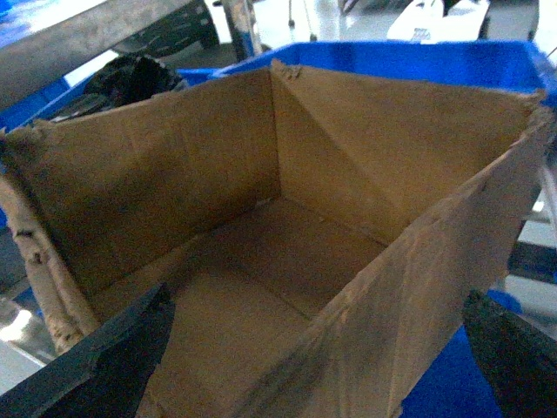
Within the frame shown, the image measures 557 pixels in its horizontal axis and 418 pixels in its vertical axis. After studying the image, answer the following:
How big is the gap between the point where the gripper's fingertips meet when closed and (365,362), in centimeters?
9.6

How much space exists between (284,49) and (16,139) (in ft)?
1.97

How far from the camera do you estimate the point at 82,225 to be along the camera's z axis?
36.5 centimetres

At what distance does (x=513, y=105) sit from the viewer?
28.1cm

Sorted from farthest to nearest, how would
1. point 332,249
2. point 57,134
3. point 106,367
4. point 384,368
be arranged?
point 332,249
point 57,134
point 384,368
point 106,367

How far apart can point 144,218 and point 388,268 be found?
334 millimetres

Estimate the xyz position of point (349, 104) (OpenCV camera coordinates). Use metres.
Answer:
(0.074, -0.127, 0.390)

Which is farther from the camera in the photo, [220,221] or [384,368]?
[220,221]

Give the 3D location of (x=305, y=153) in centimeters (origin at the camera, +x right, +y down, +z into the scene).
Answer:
(2.9, -8.5, 46.7)

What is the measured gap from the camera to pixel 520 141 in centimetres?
22.0

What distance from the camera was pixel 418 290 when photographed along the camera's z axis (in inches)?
7.53

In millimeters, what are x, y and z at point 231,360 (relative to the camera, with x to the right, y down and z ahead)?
(-49, 136, 327)

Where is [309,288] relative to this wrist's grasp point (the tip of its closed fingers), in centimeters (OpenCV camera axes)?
(2.0, 5.7, 28.5)

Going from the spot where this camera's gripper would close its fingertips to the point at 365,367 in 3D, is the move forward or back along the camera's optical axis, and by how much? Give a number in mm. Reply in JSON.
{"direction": "forward", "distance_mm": 77}

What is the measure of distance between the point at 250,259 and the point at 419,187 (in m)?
0.21

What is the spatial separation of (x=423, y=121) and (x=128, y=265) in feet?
1.20

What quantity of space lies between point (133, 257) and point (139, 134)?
14.7cm

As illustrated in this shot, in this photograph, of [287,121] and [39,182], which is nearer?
[39,182]

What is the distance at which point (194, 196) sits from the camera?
0.44 meters

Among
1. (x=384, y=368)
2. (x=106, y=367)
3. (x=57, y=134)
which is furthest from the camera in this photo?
(x=57, y=134)

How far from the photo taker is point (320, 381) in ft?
0.46

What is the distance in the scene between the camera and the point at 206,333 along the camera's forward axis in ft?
1.16

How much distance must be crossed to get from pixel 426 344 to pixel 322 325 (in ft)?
0.47

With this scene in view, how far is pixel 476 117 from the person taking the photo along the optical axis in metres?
0.30

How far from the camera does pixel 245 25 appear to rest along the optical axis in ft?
2.80

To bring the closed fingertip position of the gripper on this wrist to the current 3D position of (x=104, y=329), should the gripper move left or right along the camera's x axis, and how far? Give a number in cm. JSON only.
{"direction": "left", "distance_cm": 4.8}

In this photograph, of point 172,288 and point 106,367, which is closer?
point 106,367
